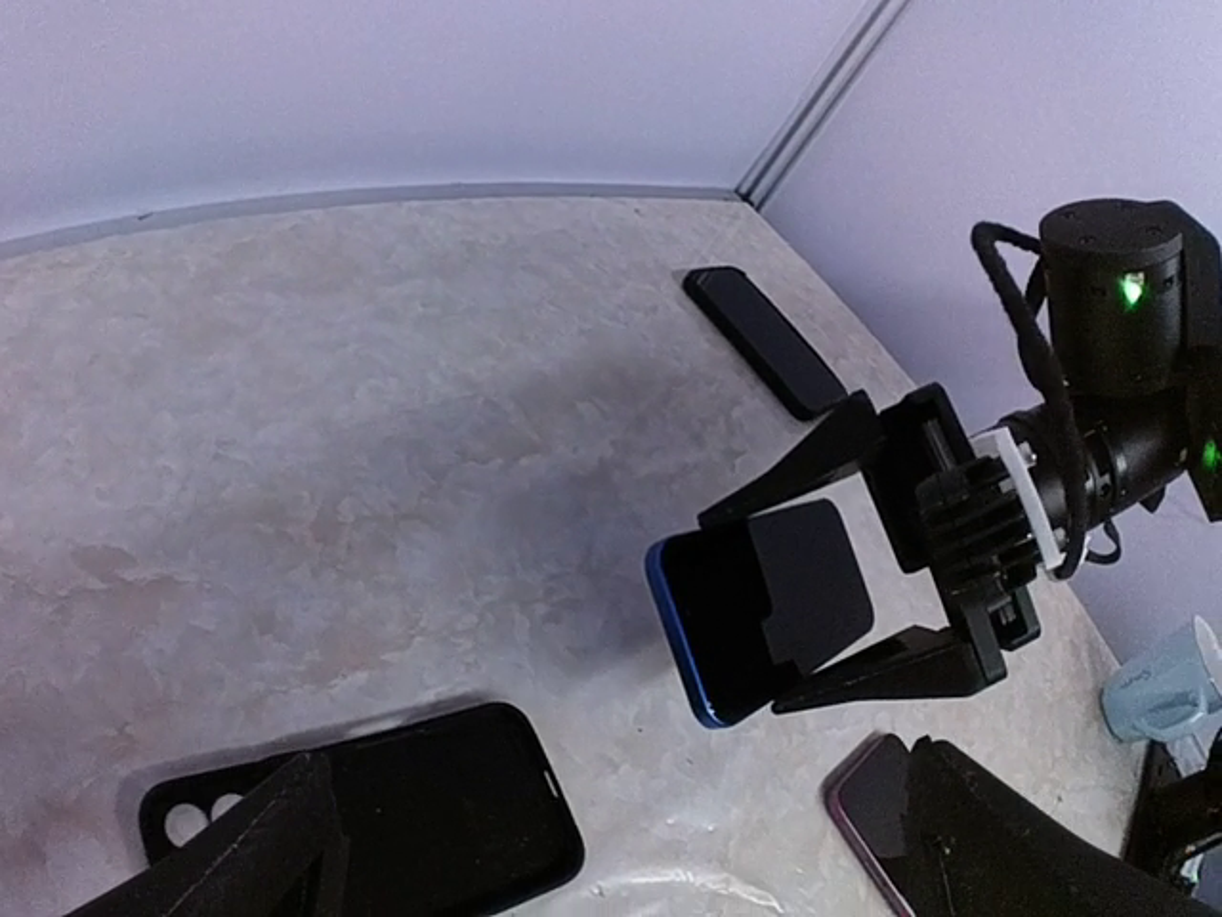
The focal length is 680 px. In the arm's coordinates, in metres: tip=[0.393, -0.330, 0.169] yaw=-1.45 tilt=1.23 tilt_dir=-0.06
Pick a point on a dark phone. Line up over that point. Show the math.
Dark phone: at (455, 816)
Going straight down, the gripper lands at: (423, 877)
Offset right in the picture: about 0.010 m
Offset up in the picture: about 0.025 m
Picture right, in the arm's axes = (cos(yaw), sin(yaw)) = (cos(-1.45), sin(-1.45)) = (0.121, -0.993)
Picture up, in the arm's axes = (-sin(yaw), cos(yaw)) = (0.993, 0.121)
Move = offset right * picture right + offset up * picture up = 0.010 * (0.121, -0.993) + 0.025 * (0.993, 0.121) = (0.026, -0.007) m
Goal = tip + move = (0.393, -0.330) + (0.026, -0.007) = (0.419, -0.337) m
Distance to move = sqrt(0.026^2 + (-0.007)^2) = 0.027 m
Lined up before moving (within 0.02 m)? 0.027 >= 0.02, so no
